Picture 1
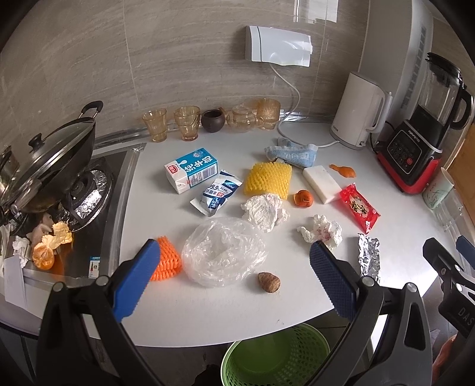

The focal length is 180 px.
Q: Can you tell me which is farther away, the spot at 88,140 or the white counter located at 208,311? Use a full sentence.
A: Ranking the spot at 88,140 and the white counter located at 208,311 by depth, the farther comes out as the spot at 88,140.
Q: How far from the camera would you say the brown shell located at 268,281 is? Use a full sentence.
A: From the lens, the brown shell located at 268,281 is about 24.7cm away.
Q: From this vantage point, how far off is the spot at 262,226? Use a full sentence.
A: From where the picture was taken, the spot at 262,226 is about 31.0cm away.
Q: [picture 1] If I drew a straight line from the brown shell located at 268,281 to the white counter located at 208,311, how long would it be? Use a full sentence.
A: The distance of the brown shell located at 268,281 from the white counter located at 208,311 is about 10.6cm.
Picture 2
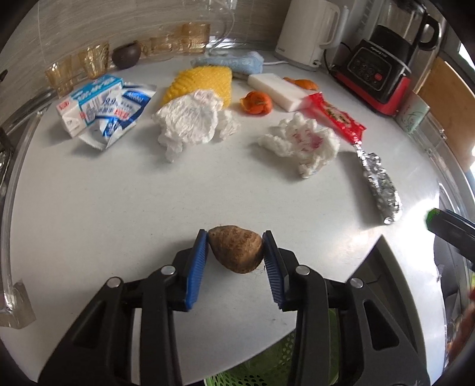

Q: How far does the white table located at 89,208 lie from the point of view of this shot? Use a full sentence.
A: The white table located at 89,208 lies at roughly 13.0cm from the camera.
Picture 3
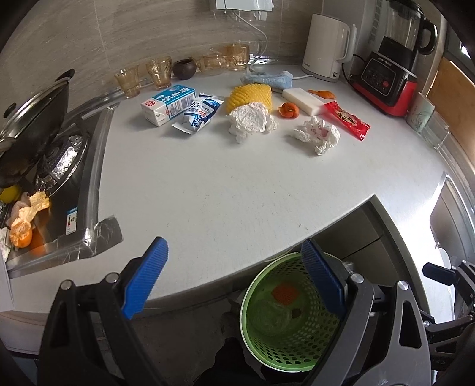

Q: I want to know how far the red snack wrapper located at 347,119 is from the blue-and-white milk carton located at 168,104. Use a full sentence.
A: The distance separating the red snack wrapper located at 347,119 and the blue-and-white milk carton located at 168,104 is roughly 39.3cm.
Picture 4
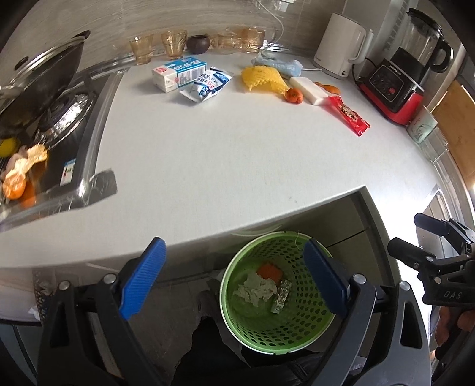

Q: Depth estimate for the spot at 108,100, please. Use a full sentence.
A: The spot at 108,100 sits 29.8cm from the camera.
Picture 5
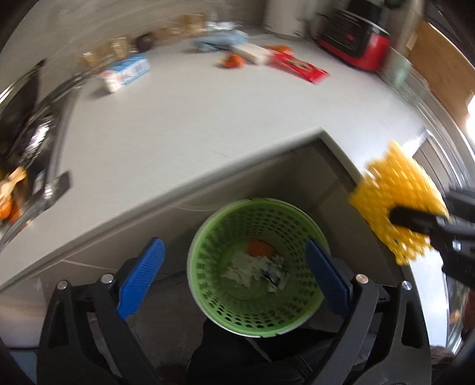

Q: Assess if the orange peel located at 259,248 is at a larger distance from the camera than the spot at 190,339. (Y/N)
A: N
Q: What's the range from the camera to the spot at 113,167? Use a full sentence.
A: The picture puts the spot at 113,167 at a depth of 20.5cm.
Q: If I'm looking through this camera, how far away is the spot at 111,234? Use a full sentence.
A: The spot at 111,234 has a depth from the camera of 22.0cm.
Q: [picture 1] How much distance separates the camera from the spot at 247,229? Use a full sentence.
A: The distance between the lens and the spot at 247,229 is 29.7cm.
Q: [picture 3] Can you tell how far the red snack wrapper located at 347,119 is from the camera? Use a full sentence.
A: Looking through the camera, the red snack wrapper located at 347,119 is about 33.7cm away.
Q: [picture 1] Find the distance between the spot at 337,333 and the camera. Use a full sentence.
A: The spot at 337,333 appears at a camera distance of 29.4cm.
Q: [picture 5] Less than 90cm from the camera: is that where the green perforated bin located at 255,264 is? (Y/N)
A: Y
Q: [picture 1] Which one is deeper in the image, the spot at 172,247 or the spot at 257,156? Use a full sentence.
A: Of the spot at 257,156 and the spot at 172,247, the one sitting further away is the spot at 257,156.
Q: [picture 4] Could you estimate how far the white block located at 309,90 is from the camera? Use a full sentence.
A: The z-distance from the camera to the white block located at 309,90 is 34.8cm.
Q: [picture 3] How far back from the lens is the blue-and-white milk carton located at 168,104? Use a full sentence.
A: The camera sees the blue-and-white milk carton located at 168,104 at a depth of 31.4cm.
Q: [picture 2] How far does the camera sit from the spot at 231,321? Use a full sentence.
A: The camera sees the spot at 231,321 at a depth of 10.5cm.
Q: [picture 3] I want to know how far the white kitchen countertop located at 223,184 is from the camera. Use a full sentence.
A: The z-distance from the camera to the white kitchen countertop located at 223,184 is 25.0cm.
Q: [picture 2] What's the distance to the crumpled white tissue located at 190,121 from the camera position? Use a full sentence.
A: Seen from the camera, the crumpled white tissue located at 190,121 lies at a depth of 16.4cm.
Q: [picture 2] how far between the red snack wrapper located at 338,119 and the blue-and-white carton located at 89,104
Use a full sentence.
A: From the red snack wrapper located at 338,119 to the blue-and-white carton located at 89,104 it is 38.0cm.
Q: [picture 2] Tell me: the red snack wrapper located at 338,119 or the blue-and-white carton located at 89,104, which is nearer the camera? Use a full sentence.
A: The red snack wrapper located at 338,119 and the blue-and-white carton located at 89,104 differ in depth, and the closer of them is the blue-and-white carton.
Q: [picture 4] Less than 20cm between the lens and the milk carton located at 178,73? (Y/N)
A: N
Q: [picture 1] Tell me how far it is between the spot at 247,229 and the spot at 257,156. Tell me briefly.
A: Straight-line distance, the spot at 247,229 to the spot at 257,156: 23.9cm.
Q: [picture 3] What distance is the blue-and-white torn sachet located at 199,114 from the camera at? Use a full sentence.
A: The range from the camera to the blue-and-white torn sachet located at 199,114 is 30.4cm.
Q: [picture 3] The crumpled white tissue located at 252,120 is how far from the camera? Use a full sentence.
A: From where the picture was taken, the crumpled white tissue located at 252,120 is about 29.1cm away.
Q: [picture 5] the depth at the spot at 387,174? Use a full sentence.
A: The picture puts the spot at 387,174 at a depth of 10.3cm.
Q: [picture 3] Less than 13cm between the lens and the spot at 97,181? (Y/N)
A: N
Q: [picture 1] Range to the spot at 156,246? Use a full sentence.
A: The range from the camera to the spot at 156,246 is 10.1cm.
